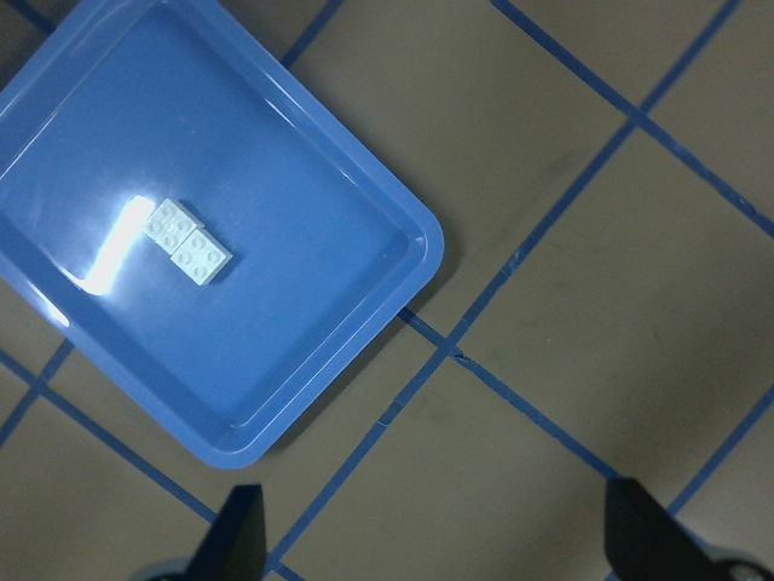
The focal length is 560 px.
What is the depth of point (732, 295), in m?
0.456
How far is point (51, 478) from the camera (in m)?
0.479
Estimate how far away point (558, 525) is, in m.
0.475
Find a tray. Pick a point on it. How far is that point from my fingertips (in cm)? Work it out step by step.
Where the fingertips would meet: at (430, 493), depth ≈ 16.0 cm
Tray: at (313, 147), depth ≈ 45.2 cm
Forward = object depth - fingertip depth = 45.2 - 16.0 = 29.2 cm
Right of the fingertips ≈ -7.2 cm
Down from the fingertips ≈ -17.3 cm
Straight-line distance = √(forward² + right² + down²) = √(29.2² + (-7.2)² + (-17.3)²) = 34.7 cm
